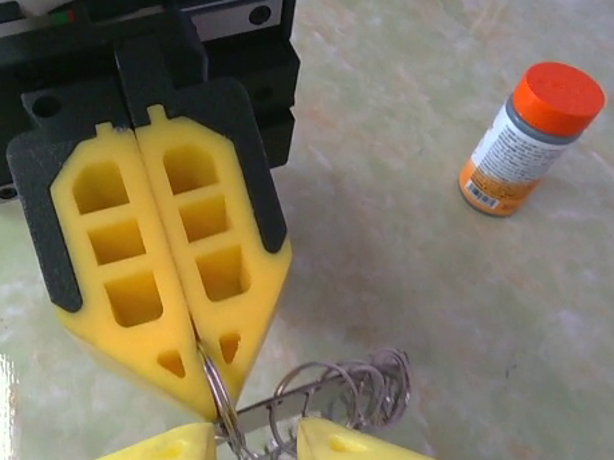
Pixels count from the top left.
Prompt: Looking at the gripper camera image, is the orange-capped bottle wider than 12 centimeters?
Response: No

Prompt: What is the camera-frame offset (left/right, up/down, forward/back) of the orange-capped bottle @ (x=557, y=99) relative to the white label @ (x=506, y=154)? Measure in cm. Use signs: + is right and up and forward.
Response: [1.5, 2.9, -3.6]

